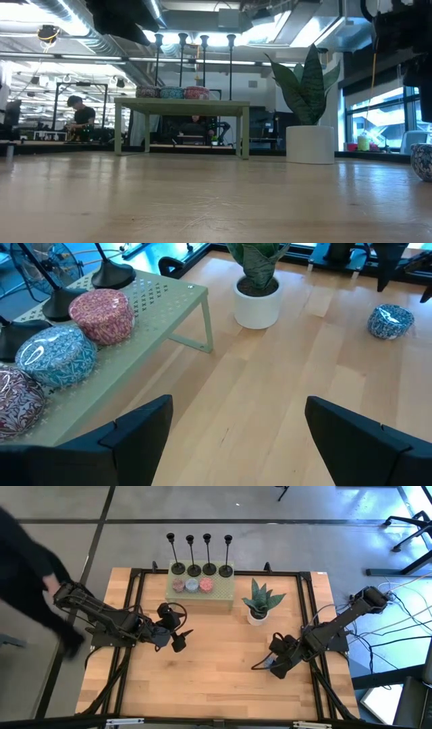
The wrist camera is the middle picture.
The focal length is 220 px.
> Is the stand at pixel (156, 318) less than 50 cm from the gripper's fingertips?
yes
